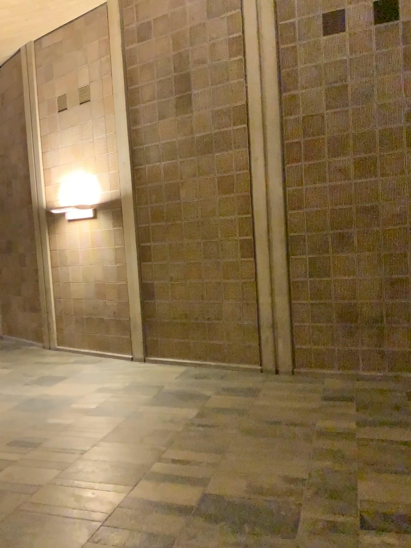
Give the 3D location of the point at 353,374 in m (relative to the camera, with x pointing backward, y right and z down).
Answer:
(-4.86, 1.59, 1.14)

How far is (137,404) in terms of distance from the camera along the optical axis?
4.34 metres

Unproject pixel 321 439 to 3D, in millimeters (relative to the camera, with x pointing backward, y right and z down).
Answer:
(-3400, 872, 1278)

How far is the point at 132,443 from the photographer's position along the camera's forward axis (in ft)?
11.5

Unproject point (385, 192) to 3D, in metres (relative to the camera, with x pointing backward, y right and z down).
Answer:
(-4.64, 1.85, -0.77)

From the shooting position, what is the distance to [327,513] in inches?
97.7

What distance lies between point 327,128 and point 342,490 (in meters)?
3.56

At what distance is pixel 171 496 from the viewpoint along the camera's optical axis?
2.74 meters

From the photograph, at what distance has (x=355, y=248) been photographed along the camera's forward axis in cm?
480

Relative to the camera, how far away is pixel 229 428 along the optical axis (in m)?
3.70

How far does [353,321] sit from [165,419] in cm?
227

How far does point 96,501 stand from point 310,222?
3448 millimetres

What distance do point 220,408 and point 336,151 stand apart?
2880 millimetres

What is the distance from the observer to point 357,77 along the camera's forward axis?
4.71 meters

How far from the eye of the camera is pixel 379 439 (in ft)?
11.0

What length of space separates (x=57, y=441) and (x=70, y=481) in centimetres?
71

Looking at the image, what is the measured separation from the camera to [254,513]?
252cm
